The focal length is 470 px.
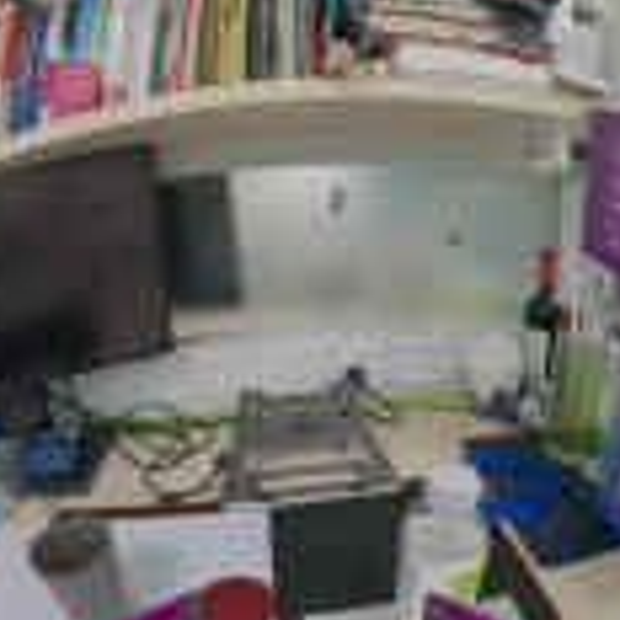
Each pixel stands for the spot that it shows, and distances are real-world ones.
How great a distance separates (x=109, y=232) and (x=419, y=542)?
0.555 metres

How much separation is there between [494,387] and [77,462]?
66.1 centimetres

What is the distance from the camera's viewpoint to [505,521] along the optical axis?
47.6 centimetres

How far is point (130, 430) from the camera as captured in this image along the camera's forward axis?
0.746 m

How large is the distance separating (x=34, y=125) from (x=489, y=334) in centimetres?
78.5

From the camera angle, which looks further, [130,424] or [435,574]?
[130,424]

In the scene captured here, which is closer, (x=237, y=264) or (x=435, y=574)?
(x=435, y=574)

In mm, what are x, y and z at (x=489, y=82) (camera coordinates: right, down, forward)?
(196, -270, 455)

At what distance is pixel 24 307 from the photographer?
22.77 inches

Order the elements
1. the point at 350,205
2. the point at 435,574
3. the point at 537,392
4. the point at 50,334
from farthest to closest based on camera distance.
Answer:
1. the point at 350,205
2. the point at 537,392
3. the point at 50,334
4. the point at 435,574

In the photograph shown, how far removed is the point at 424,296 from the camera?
77.6 cm

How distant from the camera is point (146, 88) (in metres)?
0.489

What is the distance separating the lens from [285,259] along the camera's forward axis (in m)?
0.742

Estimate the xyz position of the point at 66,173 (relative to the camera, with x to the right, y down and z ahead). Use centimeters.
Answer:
(-33.0, -20.7, 56.7)

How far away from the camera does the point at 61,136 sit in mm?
433

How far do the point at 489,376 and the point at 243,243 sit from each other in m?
0.434

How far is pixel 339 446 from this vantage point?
2.231 feet

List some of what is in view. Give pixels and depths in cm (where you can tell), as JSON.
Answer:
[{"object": "dark flat monitor screen", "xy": [2, 275], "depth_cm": 55.5}, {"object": "long white wall shelf", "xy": [216, 130]}]
